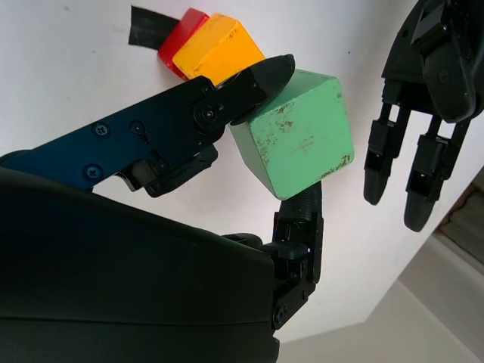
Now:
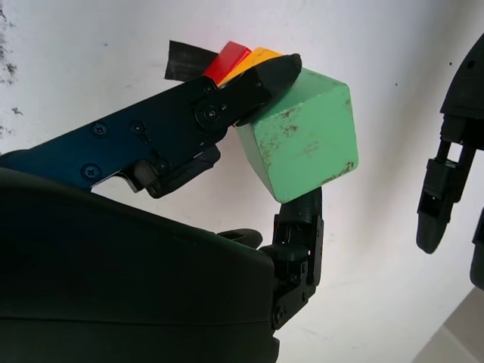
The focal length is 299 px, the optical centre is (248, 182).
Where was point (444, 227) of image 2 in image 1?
[385, 180]
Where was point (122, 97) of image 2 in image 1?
[87, 62]
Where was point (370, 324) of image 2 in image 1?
[333, 280]
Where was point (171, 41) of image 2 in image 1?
[133, 7]
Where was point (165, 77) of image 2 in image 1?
[129, 43]
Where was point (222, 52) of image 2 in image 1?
[183, 19]
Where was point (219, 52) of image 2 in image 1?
[180, 19]
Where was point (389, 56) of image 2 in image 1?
[342, 25]
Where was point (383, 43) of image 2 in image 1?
[336, 13]
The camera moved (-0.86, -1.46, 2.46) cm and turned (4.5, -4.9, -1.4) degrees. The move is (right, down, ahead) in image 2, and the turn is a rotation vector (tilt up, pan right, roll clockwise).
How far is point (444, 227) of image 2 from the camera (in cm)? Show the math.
In image 1: (385, 180)
Lens distortion: small
Corrected for the turn = (385, 180) rotated by (-4.5, 4.9, 1.4) degrees = (417, 208)
Parallax in x = 417 − 444 = -27 px
Pixels from centre = 417 − 248 = 169 px
Depth = (focal length × move right − pixels from centre × move ahead) ÷ parallax = (299 × (-0.86) − 169 × 2.46) ÷ (-27) = (-257.14 − 415.74) ÷ (-27) = -672.88 ÷ (-27) = 24.9 cm
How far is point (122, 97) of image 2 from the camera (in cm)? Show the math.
In image 1: (87, 62)
Lens distortion: small
Corrected for the turn = (87, 62) rotated by (-4.5, 4.9, 1.4) degrees = (125, 89)
Parallax in y = 89 − 97 = -8 px, too small to triangulate
Depth by eye ≈ 23.8 cm
